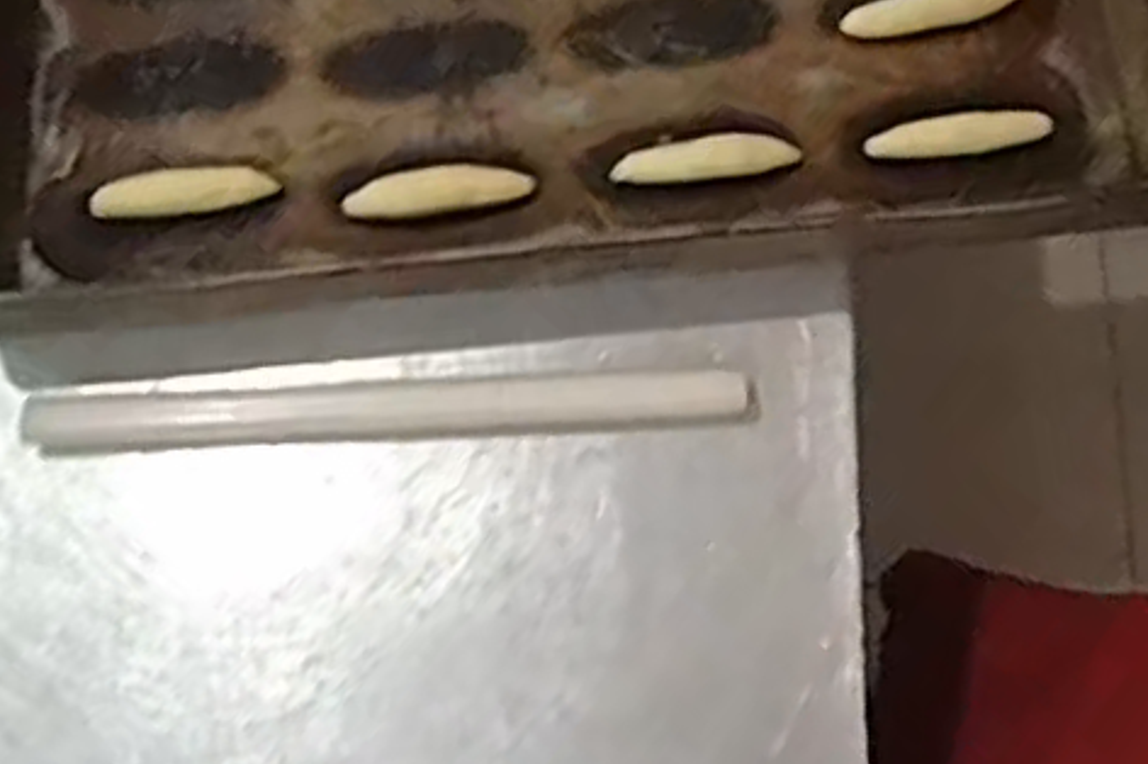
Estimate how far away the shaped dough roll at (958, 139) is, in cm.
59.0
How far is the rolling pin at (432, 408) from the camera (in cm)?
55.3
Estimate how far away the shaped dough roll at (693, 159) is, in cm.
58.8
